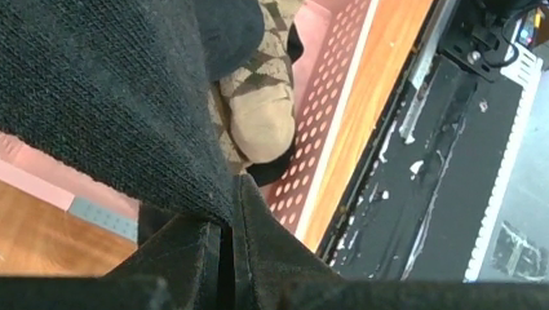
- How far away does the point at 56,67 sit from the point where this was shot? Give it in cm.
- 8.6 cm
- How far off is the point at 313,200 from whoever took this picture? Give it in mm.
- 386 mm
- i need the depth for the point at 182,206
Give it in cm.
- 10.3 cm
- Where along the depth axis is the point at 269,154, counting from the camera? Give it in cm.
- 38.3 cm
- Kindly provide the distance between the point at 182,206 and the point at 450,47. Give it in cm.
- 52.3 cm
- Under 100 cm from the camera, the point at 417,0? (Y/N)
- Y
